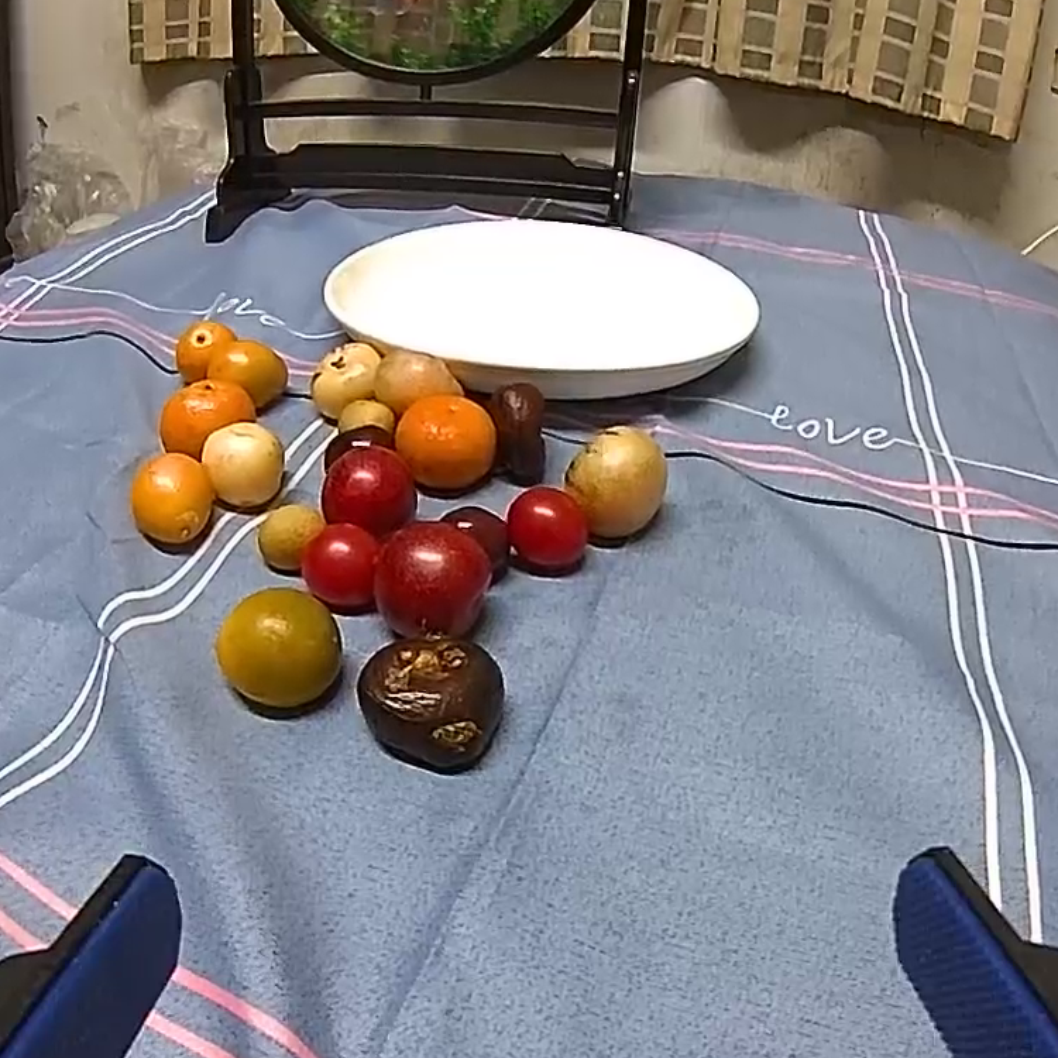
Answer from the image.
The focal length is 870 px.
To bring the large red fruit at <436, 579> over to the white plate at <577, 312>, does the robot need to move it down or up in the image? Up.
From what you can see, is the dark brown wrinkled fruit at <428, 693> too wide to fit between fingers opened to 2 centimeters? Yes.
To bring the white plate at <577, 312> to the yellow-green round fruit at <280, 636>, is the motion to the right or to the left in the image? Left.
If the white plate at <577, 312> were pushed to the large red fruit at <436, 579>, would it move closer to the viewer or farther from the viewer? Closer.
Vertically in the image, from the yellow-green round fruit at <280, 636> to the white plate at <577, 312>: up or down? Up.
